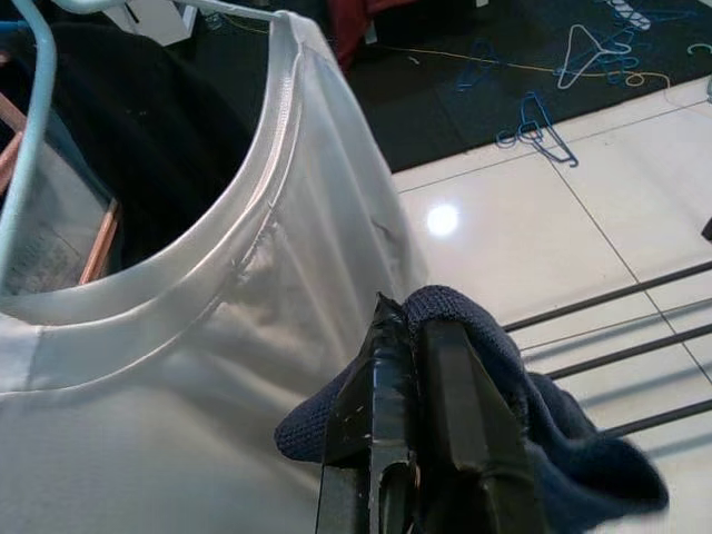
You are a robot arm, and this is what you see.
Find the distance between pixel (505, 297) and the camera. Answer in a sentence.
=> Along the camera's viewing axis, pixel (505, 297) is 0.928 m out.
How far does pixel (125, 416) sit from pixel (248, 276)? Answer in a sentence.
=> Between pixel (248, 276) and pixel (125, 416), the distance is 0.074 m.
If I'm looking through this camera, how far away is pixel (248, 276)? Answer in a sentence.
=> In this image, the depth of pixel (248, 276) is roughly 0.201 m.
Less than 2 m from the camera: is that where pixel (663, 75) is? Answer yes or no.
=> Yes
If I'm looking through this camera, how far away is pixel (648, 30)? Answer in a sentence.
=> From the lens, pixel (648, 30) is about 1.274 m away.
Estimate the distance from the camera to pixel (125, 416). Answer in a sentence.
=> The distance from the camera to pixel (125, 416) is 0.151 m.
Estimate the distance from the camera to pixel (159, 359). Answer in a sentence.
=> Pixel (159, 359) lies at roughly 0.163 m from the camera.
